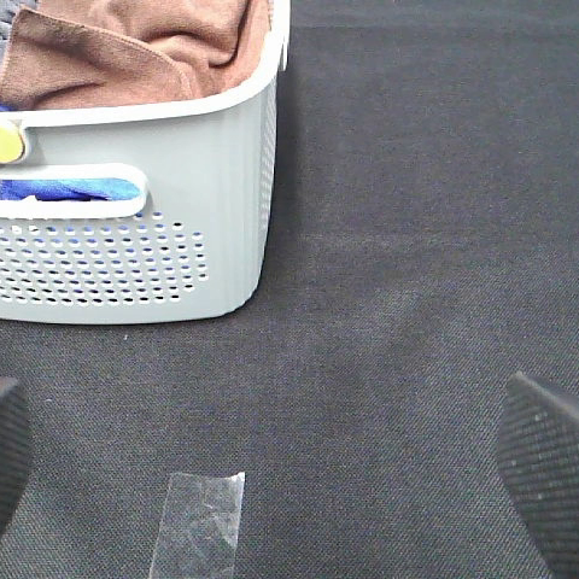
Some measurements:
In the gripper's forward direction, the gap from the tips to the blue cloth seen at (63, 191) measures 29 cm.
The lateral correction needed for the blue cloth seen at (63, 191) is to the left.
